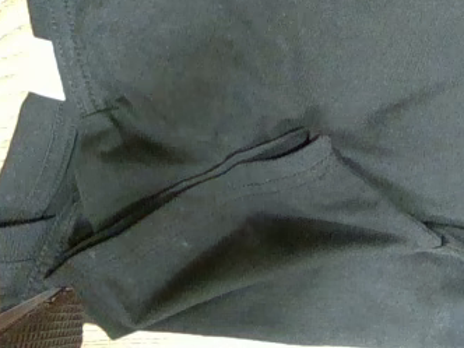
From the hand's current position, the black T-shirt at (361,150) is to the right.
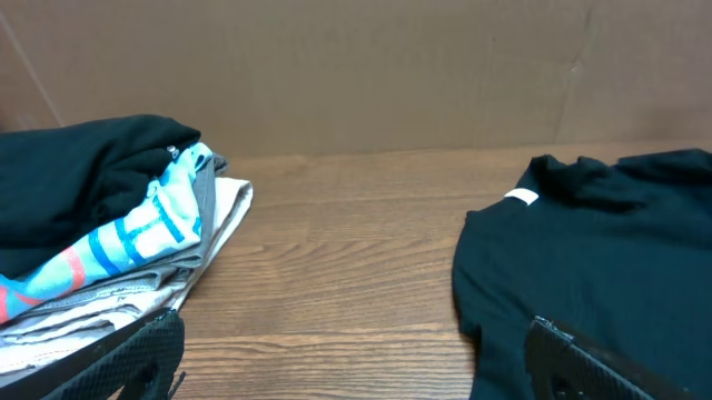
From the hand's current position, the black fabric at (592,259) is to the right.
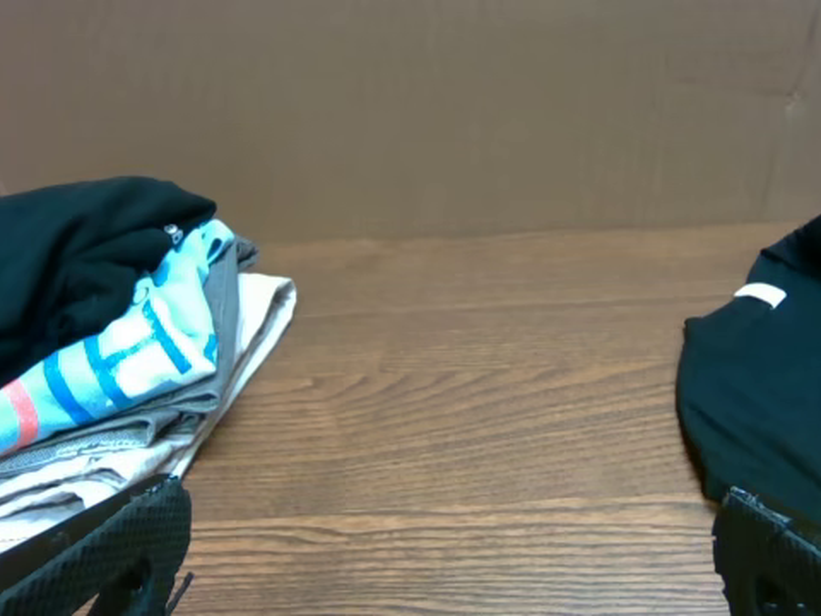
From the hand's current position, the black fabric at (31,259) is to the left.
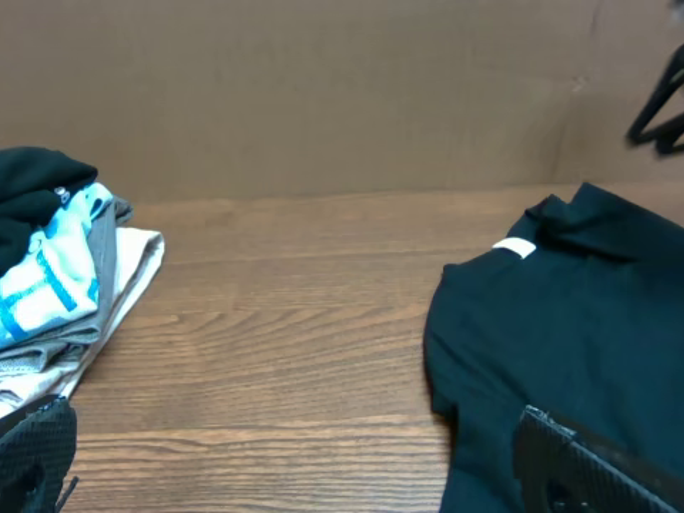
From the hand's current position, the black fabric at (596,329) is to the right.
